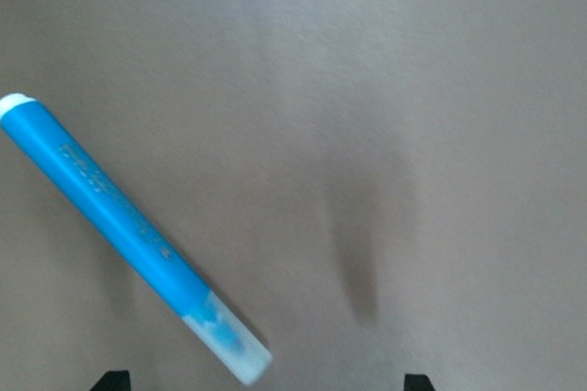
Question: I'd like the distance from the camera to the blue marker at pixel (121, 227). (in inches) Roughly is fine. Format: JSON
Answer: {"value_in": 6}

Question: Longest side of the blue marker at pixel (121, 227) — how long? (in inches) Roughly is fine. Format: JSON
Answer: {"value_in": 5}

